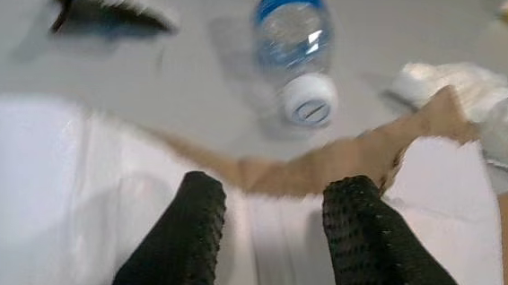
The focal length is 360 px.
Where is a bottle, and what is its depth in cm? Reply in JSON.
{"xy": [293, 34], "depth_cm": 22.2}
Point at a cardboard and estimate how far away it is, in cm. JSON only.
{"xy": [317, 170], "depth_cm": 17.0}
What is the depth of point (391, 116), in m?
0.251
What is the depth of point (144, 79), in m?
0.230
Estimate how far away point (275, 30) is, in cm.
22.3
